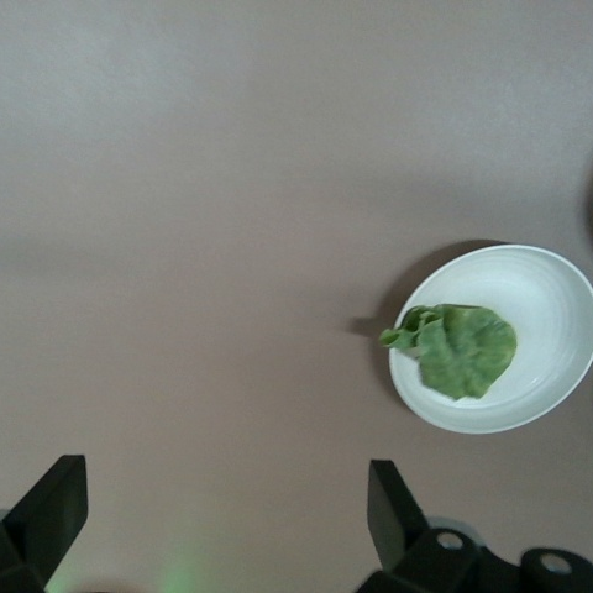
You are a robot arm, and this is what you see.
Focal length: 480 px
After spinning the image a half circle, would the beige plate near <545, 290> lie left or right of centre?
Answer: Left.
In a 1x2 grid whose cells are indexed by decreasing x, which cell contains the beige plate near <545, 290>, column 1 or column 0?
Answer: Column 0.
